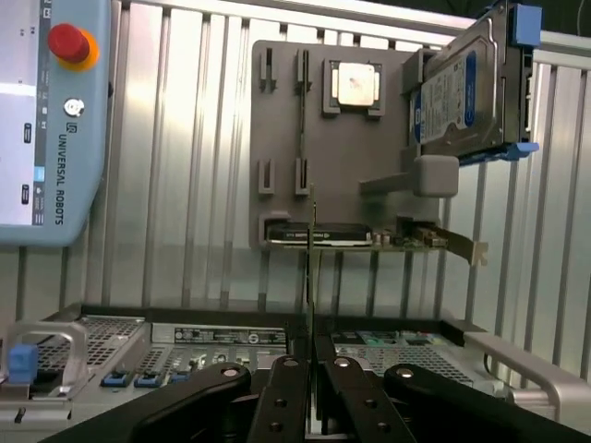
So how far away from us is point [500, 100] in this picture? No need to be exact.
That's 0.25 meters.
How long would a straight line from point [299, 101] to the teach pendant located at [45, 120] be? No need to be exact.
0.24 meters
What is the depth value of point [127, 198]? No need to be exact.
Approximately 0.36 meters.
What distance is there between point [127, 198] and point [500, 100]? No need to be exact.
It comes to 0.34 meters.
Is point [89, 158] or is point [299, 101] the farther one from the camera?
Probably point [299, 101].
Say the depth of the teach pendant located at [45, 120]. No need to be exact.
Looks like 0.32 meters.
